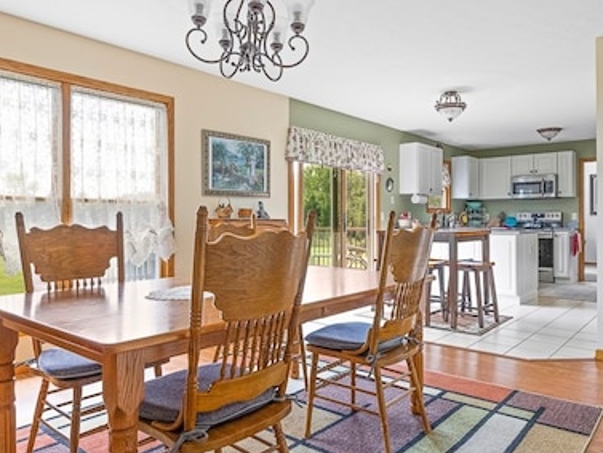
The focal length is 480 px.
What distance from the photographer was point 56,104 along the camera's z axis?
11.4 ft

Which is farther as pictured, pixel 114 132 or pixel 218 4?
pixel 114 132

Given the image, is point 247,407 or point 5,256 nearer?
point 247,407

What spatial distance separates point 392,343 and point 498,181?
7.01 metres

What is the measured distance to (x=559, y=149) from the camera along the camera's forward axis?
311 inches

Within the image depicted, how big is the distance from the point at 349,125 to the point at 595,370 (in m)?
3.90

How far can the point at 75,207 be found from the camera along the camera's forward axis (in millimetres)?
3565

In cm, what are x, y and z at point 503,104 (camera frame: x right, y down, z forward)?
(229, -138, 538)

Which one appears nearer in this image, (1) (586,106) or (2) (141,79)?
(2) (141,79)

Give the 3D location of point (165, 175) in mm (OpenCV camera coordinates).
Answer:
(-1122, -427, 4082)

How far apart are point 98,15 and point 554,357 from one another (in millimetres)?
3962

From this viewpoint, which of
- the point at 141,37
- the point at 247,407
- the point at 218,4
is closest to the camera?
the point at 247,407

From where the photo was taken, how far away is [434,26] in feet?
10.7

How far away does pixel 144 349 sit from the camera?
1.34 metres

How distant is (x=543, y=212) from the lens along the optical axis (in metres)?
8.22

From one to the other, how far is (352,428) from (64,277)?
1.55 m

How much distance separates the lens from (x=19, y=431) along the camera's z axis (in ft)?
7.88

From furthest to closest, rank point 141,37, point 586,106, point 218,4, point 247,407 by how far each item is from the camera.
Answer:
point 586,106 → point 141,37 → point 218,4 → point 247,407

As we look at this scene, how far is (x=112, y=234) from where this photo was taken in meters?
2.52

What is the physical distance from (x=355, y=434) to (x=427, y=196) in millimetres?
5382

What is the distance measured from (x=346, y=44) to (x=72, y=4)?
1.83m

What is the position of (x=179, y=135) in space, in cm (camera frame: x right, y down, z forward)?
(-103, -78, 418)

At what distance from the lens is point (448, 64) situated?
4051mm
